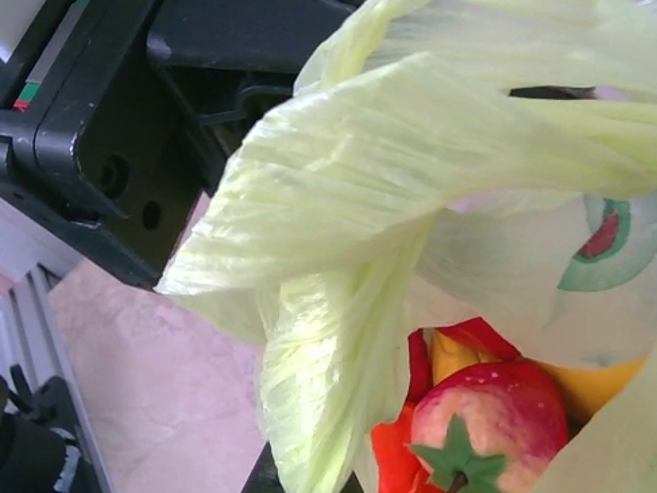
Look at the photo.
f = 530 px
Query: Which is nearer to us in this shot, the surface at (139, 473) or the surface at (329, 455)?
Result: The surface at (329, 455)
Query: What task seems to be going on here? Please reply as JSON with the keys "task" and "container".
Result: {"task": "putting toy-like fruit into a bag or taking it out", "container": "thin plastic bag"}
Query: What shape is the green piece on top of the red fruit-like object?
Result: It is star-shaped, with pointed leafy lobes.
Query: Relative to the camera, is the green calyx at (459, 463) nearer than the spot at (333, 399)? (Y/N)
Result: N
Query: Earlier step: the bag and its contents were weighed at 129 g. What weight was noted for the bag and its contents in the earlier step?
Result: 129 g
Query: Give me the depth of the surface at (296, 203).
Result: Roughly 8.1 cm
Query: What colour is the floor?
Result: The floor is a pale pinkish beige.
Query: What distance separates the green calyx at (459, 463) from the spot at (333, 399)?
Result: Roughly 15.0 cm
